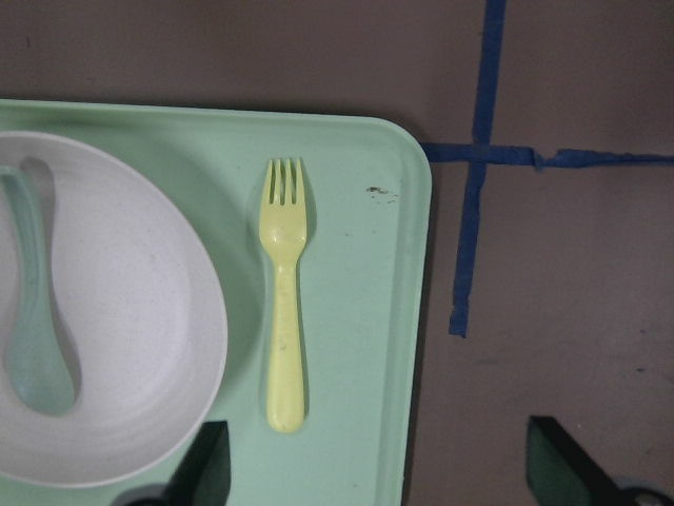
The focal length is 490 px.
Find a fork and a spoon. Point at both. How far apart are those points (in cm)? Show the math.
Fork: at (281, 208), depth ~ 25.8 cm
Spoon: at (40, 378), depth ~ 28.5 cm
Offset across the image ~ 17.4 cm
Depth offset = 28.5 - 25.8 = 2.7 cm
Distance = sqrt(offset across the image**2 + depth offset**2) = sqrt(17.4**2 + 2.7**2) = 17.6 cm
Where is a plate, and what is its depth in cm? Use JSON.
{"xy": [139, 299], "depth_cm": 27.5}
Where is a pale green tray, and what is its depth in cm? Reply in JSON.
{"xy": [204, 155], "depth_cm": 26.1}
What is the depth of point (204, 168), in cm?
26.2
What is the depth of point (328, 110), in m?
0.256
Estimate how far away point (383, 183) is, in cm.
26.2
